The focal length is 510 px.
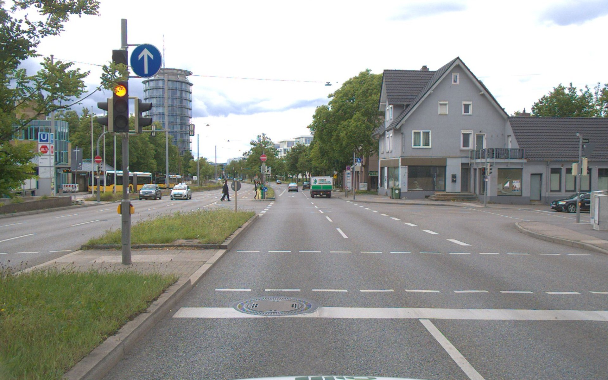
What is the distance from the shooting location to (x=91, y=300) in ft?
17.5

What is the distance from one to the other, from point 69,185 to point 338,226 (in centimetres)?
5675

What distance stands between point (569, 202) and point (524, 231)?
71.3 ft

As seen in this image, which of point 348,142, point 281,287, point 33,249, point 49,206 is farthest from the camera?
point 348,142

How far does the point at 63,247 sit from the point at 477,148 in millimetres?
39946

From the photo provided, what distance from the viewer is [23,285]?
5827 millimetres

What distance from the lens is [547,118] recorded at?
148 feet

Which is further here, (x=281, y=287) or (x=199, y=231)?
(x=199, y=231)

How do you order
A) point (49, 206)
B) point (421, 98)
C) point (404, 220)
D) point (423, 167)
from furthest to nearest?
point (423, 167) → point (421, 98) → point (49, 206) → point (404, 220)

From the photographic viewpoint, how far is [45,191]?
35.0 m

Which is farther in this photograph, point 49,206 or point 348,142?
point 348,142

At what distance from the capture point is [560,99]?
52.1 m

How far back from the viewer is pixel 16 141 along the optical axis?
5093mm

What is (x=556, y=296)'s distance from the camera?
7.17 metres

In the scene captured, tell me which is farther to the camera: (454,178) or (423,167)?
(423,167)

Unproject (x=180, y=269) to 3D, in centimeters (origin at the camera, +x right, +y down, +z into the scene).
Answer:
(-221, 135, 876)

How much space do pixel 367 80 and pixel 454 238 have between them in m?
50.4

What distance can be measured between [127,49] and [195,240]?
4.55m

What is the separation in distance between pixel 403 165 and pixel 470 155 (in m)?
6.00

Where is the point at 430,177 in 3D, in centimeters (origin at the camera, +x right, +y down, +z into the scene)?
(1082, -83, 4566)

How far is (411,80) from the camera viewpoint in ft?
164

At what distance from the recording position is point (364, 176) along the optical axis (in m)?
76.4

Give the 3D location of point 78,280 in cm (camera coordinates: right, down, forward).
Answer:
(-275, 106, 608)
